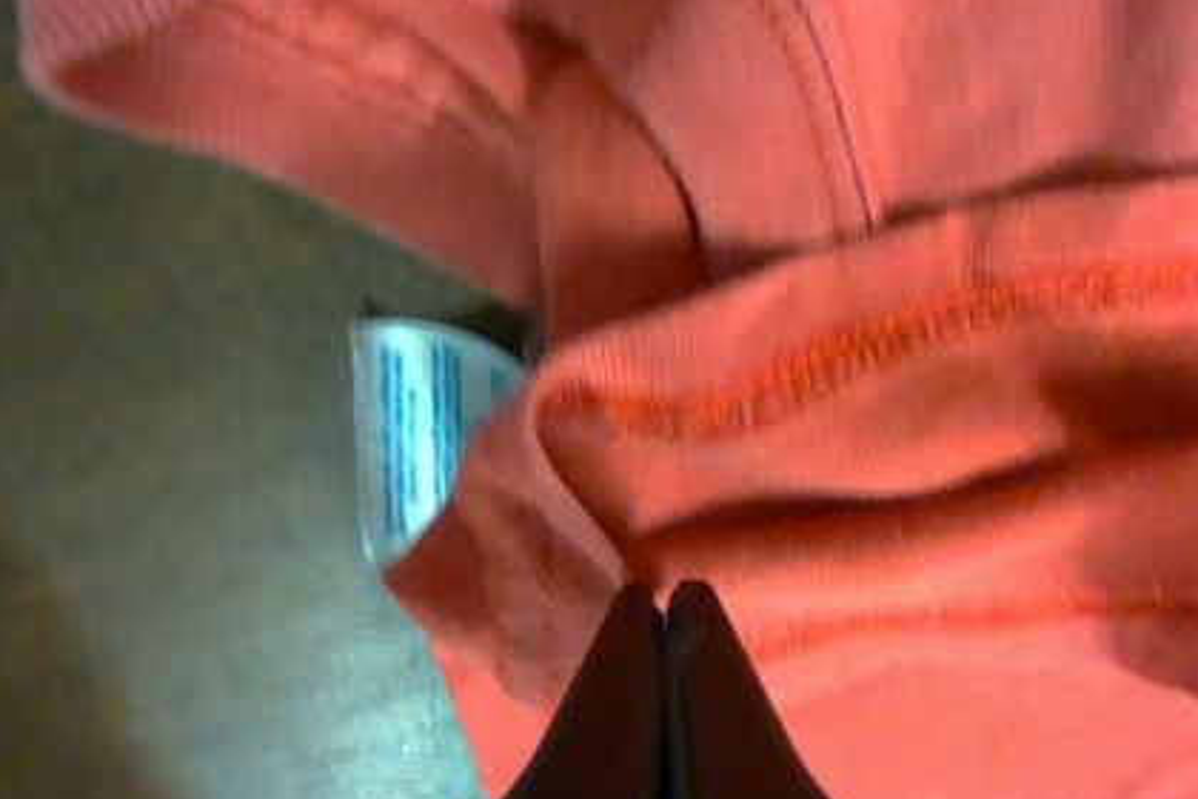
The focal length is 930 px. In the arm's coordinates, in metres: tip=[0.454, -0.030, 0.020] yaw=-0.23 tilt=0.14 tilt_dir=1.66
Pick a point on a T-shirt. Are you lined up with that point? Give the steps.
T-shirt: at (937, 104)
Spot straight below the gripper: (670, 579)
Error right in the picture: about 0.027 m
Error up in the picture: about 0.052 m
Picture right, in the arm's axes = (cos(yaw), sin(yaw)) = (cos(-0.23), sin(-0.23)) = (0.974, -0.228)
Picture up, in the arm's axes = (-sin(yaw), cos(yaw)) = (0.228, 0.974)
Move = error right * picture right + error up * picture up = 0.027 * (0.974, -0.228) + 0.052 * (0.228, 0.974) = (0.038, 0.044) m
Target = tip + move = (0.454, -0.030) + (0.038, 0.044) = (0.492, 0.014) m
Length of the move = sqrt(0.038^2 + 0.044^2) = 0.058 m
Lined up (within 0.02 m)? 0.058 >= 0.02, so no
